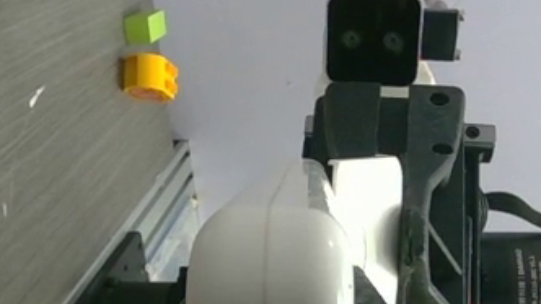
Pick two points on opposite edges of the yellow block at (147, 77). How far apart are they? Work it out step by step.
Physical size ≈ 5.0 cm
Endpoints: (123, 77), (176, 77)
Size in the image = 176 - 123 = 53 px
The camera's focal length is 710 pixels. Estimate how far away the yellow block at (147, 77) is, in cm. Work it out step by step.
Distance from the camera = focal length × physical size / size in the image = 710 × 5.0 / 53 = 67.0 cm
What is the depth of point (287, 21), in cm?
76.7
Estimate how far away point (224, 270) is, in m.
0.07
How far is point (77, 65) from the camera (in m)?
0.56
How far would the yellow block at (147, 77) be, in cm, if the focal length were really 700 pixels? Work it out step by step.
Distance from the camera = focal length × physical size / size in the image = 700 × 5.0 / 53 = 66.0 cm
